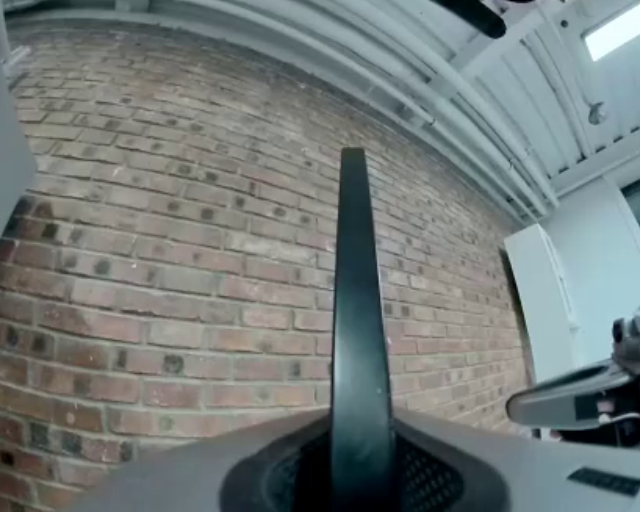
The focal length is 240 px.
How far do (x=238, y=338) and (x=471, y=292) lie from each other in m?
1.031

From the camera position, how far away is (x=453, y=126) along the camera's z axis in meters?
1.331

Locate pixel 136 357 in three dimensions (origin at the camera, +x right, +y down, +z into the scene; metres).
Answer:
(-0.362, 0.184, 0.379)

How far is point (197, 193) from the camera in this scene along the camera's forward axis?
0.586 metres

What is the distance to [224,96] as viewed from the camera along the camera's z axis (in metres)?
0.783

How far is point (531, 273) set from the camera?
110.6cm

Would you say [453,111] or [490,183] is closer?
[453,111]

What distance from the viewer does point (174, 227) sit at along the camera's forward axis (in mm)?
524

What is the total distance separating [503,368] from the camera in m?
0.875

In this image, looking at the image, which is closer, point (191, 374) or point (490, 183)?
point (191, 374)

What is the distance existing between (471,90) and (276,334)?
1560 mm

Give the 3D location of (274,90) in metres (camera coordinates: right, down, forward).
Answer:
(-0.207, -0.714, 0.929)

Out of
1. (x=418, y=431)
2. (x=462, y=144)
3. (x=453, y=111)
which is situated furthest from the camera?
(x=462, y=144)

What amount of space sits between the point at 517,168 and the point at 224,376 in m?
2.384

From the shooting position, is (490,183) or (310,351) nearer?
(310,351)

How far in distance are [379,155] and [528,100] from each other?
1.530 meters

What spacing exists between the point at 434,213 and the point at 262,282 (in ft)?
3.019

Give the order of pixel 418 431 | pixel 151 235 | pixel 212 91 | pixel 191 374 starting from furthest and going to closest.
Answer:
pixel 212 91
pixel 151 235
pixel 191 374
pixel 418 431

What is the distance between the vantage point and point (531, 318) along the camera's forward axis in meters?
1.035

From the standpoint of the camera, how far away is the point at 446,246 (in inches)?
40.26

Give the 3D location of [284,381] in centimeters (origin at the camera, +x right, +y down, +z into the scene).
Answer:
(-8.6, 27.7, 48.1)

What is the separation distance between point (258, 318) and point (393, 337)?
0.405 metres

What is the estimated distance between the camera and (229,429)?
38.9cm
